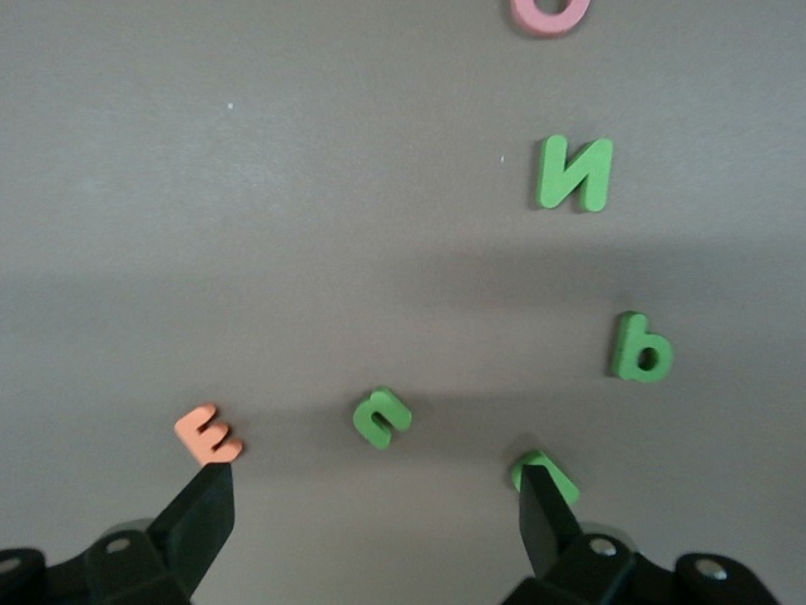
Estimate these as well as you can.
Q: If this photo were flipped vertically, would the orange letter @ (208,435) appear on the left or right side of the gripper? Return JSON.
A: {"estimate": "left"}
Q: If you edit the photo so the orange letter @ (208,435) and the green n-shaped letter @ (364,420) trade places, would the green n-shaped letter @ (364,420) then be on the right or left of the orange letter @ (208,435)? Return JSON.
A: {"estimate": "left"}
